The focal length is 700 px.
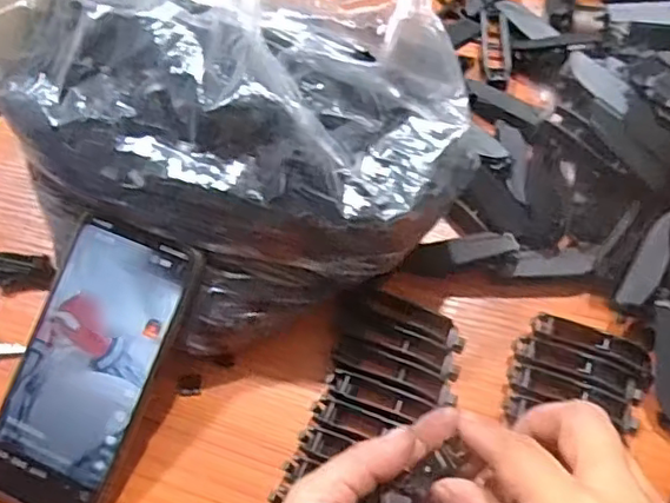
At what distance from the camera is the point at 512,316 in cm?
44.9

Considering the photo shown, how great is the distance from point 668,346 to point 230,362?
9.98 inches

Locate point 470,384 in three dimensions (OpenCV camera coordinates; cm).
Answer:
(8.1, 8.0, 42.4)

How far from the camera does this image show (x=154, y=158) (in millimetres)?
374

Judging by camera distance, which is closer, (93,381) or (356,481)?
(356,481)

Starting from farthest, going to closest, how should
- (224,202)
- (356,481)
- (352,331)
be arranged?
(352,331)
(224,202)
(356,481)

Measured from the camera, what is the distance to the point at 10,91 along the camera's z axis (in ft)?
1.315

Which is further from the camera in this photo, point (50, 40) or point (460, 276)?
point (460, 276)

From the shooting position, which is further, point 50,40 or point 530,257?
point 530,257

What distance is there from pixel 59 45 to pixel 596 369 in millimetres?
366

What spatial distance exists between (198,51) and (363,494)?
9.37 inches

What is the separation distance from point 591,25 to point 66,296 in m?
0.448

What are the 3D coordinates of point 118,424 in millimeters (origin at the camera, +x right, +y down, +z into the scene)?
(-119, 95, 376)

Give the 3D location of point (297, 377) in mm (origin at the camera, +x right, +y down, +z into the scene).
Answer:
(-24, 76, 421)

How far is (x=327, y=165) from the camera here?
0.366 metres

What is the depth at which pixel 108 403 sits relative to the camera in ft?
1.234

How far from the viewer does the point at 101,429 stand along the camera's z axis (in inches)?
14.72

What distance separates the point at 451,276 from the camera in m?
0.448

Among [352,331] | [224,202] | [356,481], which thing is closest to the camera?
[356,481]

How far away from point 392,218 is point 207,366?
5.65 inches

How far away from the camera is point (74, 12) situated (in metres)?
0.393

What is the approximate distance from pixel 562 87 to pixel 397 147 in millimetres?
208

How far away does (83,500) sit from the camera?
14.61 inches
